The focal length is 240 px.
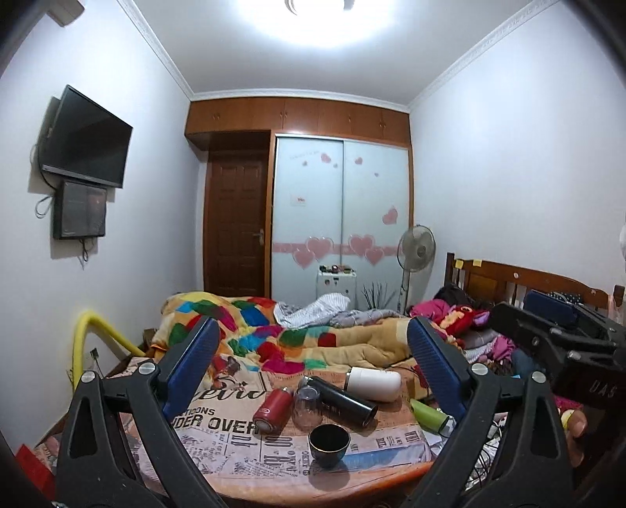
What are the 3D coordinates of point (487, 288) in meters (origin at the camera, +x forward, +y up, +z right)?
(1.252, -0.240, 1.138)

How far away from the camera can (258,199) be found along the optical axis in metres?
2.927

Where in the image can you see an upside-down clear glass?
[307, 408]

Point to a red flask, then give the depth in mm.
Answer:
[272, 410], 427 mm

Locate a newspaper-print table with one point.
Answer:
(235,457)

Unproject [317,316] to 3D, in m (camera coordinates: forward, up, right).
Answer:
(1.232, -0.340, 0.026)

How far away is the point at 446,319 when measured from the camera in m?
1.152

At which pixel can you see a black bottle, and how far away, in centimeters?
[344,403], 46.0 centimeters

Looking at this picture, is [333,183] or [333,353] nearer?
[333,353]

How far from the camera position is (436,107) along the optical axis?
5.906ft

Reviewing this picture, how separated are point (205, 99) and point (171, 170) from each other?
3.047 feet

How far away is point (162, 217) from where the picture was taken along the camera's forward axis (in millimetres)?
1936

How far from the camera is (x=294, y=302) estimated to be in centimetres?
245.5

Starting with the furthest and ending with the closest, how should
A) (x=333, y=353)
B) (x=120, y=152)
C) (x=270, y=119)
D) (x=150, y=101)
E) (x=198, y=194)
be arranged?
1. (x=198, y=194)
2. (x=270, y=119)
3. (x=150, y=101)
4. (x=120, y=152)
5. (x=333, y=353)

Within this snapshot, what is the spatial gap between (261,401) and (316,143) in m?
2.384

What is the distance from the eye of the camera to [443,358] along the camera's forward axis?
7.8 cm

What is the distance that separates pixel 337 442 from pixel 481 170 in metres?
1.790

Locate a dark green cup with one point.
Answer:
(329, 444)

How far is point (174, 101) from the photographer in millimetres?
1737

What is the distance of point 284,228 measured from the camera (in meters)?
2.400

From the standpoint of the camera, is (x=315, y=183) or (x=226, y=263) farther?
(x=226, y=263)

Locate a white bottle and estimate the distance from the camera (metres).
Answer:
(374, 384), 0.509 metres

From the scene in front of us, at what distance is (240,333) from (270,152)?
1844 millimetres
